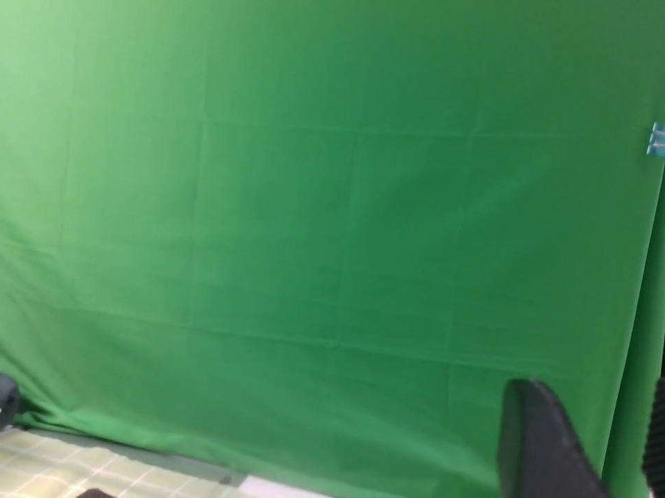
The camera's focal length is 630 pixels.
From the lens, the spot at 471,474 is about 70.5 centimetres away.
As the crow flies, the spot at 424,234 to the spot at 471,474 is 28.0 centimetres.
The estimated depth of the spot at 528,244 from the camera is 68.0 centimetres.
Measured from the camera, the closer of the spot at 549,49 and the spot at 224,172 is the spot at 549,49.
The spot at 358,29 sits 71.8 centimetres from the camera.
